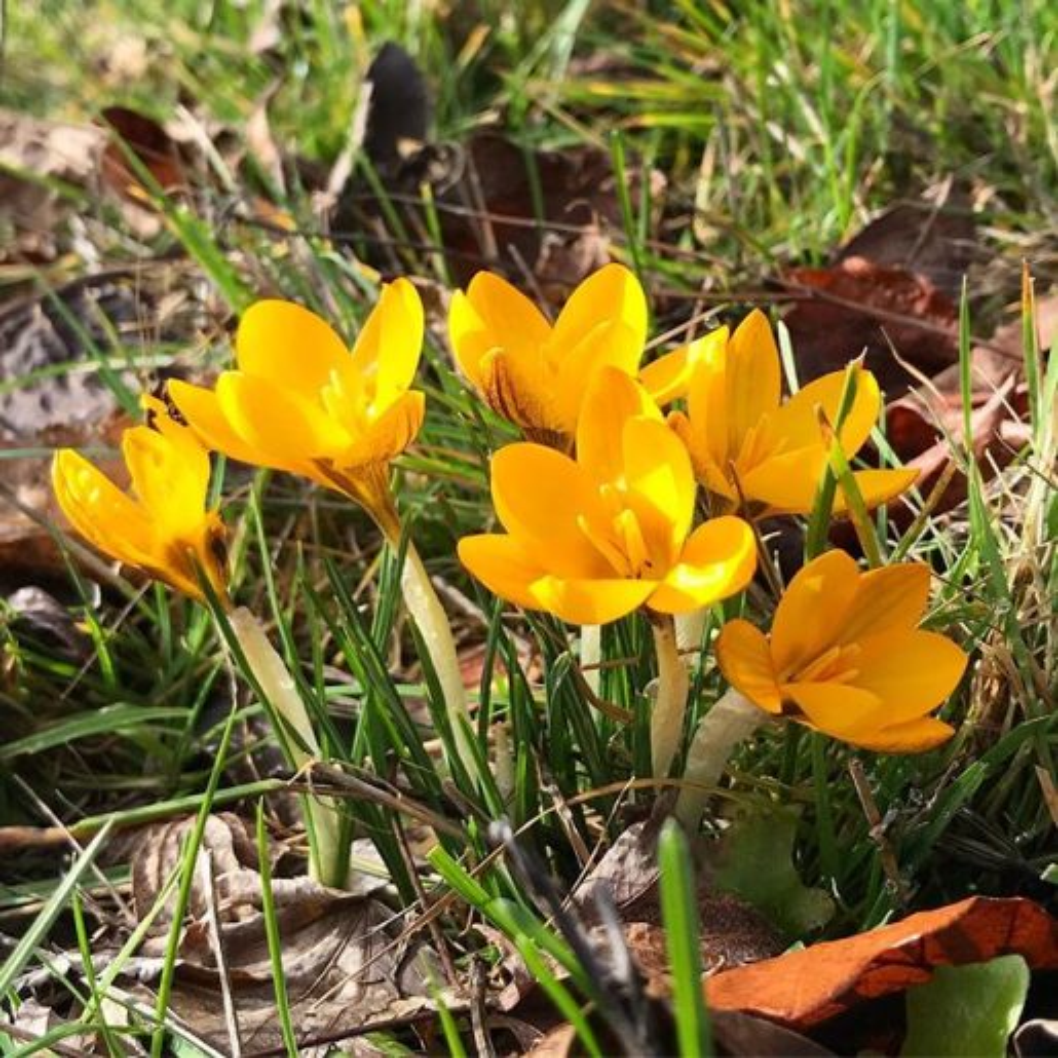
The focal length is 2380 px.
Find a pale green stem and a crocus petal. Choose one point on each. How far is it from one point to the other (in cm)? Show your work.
Pale green stem: at (292, 740), depth ≈ 38.6 cm
Crocus petal: at (750, 376), depth ≈ 37.0 cm
Gap in the image plane ≈ 9.3 cm
Depth gap = 38.6 - 37.0 = 1.6 cm
Total distance = sqrt(gap in the image plane^2 + depth gap^2) = sqrt(9.3^2 + 1.6^2) = 9.4 cm
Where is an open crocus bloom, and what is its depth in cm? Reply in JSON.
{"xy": [607, 520], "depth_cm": 34.5}
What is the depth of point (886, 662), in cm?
35.0
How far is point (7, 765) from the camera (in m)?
0.460
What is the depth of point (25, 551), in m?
0.512
